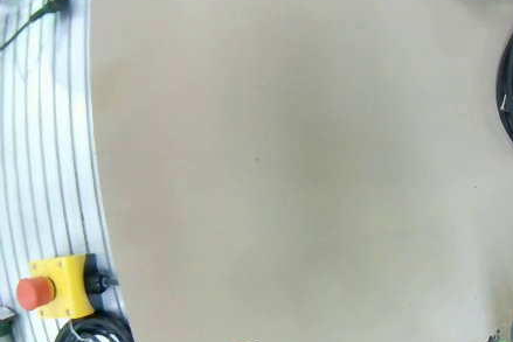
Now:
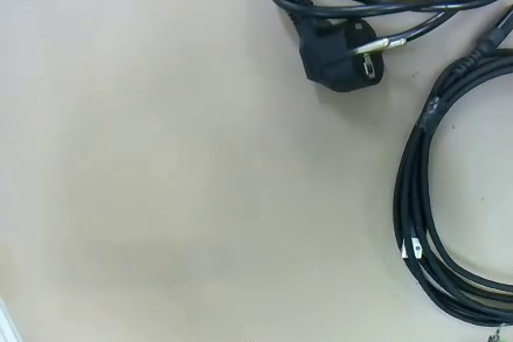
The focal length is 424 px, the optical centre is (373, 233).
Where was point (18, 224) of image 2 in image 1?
[148, 41]
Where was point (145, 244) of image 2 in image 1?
[284, 67]
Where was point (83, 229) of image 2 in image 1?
[223, 49]
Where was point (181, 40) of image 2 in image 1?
out of view
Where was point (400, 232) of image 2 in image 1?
[501, 93]
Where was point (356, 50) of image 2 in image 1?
out of view
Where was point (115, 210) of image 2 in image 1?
[263, 37]
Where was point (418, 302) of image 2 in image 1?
[507, 155]
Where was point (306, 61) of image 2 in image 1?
out of view
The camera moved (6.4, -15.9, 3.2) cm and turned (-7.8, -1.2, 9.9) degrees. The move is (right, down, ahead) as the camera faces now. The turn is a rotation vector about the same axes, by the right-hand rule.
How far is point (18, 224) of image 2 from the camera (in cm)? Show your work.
In image 1: (148, 41)
Lens distortion: too large to triangulate
Estimated depth: about 24.5 cm
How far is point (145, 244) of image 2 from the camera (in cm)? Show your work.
In image 1: (284, 67)
Lens distortion: too large to triangulate
Estimated depth: about 24.9 cm
